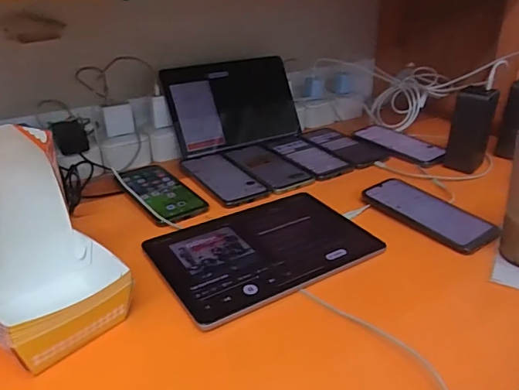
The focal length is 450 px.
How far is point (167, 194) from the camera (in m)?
0.653
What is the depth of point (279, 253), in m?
0.536
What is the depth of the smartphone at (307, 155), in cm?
78.2
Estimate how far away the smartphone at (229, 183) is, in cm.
69.4
